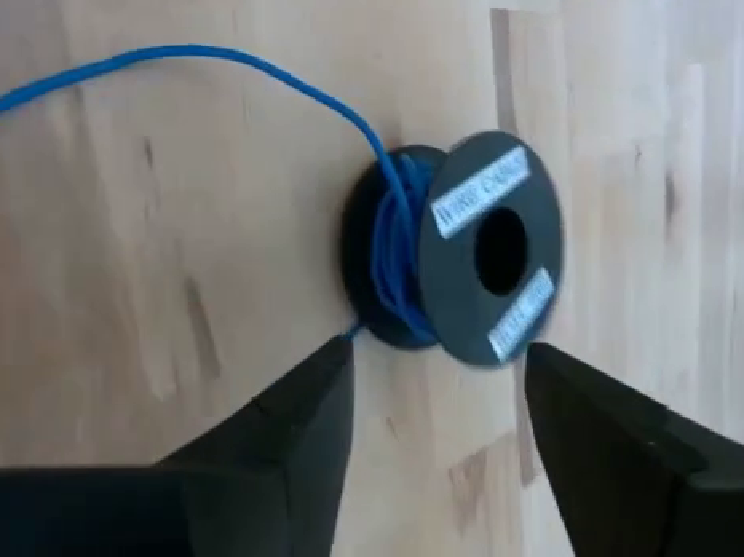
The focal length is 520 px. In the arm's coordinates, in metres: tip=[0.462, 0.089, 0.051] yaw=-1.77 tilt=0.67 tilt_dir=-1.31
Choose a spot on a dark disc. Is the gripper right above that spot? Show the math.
Dark disc: pixel (380, 319)
Where the gripper would land: (322, 321)
Error right in the image ≈ 0.017 m
Error up in the image ≈ -0.001 m
Image right, in the arm's axes = (cos(yaw), sin(yaw)) = (cos(-1.77), sin(-1.77)) = (-0.198, -0.980)
Image up, in the arm's axes = (-sin(yaw), cos(yaw)) = (0.980, -0.198)
Move = error right · image right + error up · image up = 0.017 · (-0.198, -0.980) + (-0.001) · (0.980, -0.198) = (-0.004, -0.016) m
New position = tip + move = (0.462, 0.089) + (-0.004, -0.016) = (0.458, 0.073) m
Length of the move = √((-0.004)² + (-0.016)²) = 0.016 m
Lined up (within 0.02 m)? 0.016 < 0.02, so yes
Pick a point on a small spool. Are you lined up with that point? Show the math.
Small spool: pixel (490, 240)
Where the gripper would land: (322, 321)
Error right in the image ≈ 0.041 m
Error up in the image ≈ 0.025 m
Image right, in the arm's axes = (cos(yaw), sin(yaw)) = (cos(-1.77), sin(-1.77)) = (-0.198, -0.980)
Image up, in the arm's axes = (-sin(yaw), cos(yaw)) = (0.980, -0.198)
Move = error right · image right + error up · image up = 0.041 · (-0.198, -0.980) + 0.025 · (0.980, -0.198) = (0.016, -0.045) m
New position = tip + move = (0.462, 0.089) + (0.016, -0.045) = (0.478, 0.044) m
Length of the move = √(0.016² + (-0.045)²) = 0.048 m
Lined up (within 0.02 m)? 0.048 ≥ 0.02, so no
